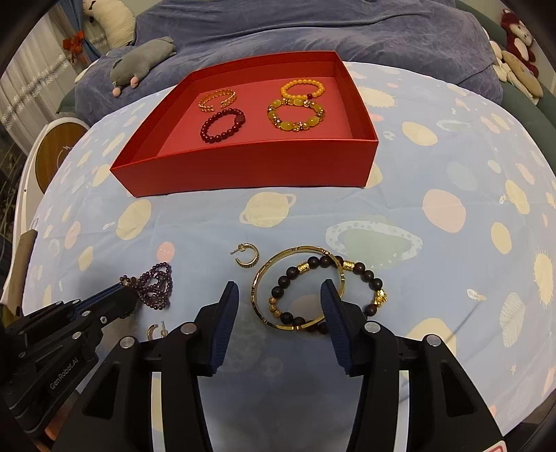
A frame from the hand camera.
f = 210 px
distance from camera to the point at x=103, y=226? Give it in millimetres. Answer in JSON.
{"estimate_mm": 196}
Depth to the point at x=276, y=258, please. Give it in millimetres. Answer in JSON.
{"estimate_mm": 148}
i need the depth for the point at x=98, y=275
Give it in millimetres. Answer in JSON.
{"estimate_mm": 166}
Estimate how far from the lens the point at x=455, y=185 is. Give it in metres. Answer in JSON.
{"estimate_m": 0.154}
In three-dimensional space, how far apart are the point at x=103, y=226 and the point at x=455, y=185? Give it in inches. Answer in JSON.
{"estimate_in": 15.2}
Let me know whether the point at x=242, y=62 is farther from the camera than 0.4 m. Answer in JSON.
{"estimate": false}
